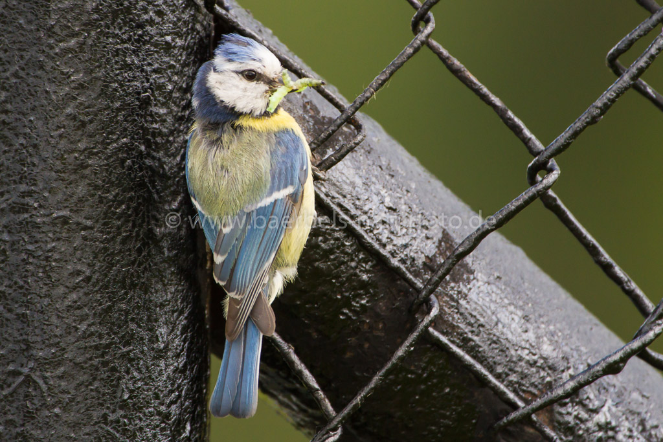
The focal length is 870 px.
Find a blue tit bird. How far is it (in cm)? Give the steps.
Pixel: (247, 203)
Endpoints: (241, 36), (249, 415)
Apparent span = sqrt((249 - 241)**2 + (415 - 36)**2) = 379 px
True span ~ 11.3 cm
Distance = focal length * true span / apparent span = 870 * 11.3 / 379 = 25.9 cm
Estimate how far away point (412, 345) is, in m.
0.213
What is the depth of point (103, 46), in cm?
20.9
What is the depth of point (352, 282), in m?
0.217
